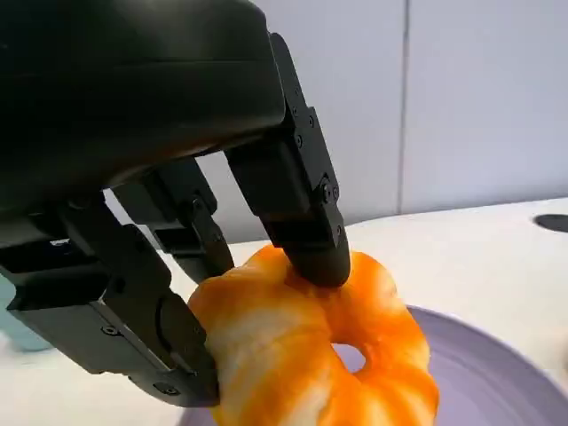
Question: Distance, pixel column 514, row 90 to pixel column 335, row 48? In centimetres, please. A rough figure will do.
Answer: 24

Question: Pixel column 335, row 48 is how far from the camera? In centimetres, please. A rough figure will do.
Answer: 41

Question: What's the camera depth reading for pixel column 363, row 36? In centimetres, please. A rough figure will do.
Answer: 40

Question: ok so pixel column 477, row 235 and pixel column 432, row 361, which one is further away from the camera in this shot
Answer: pixel column 477, row 235

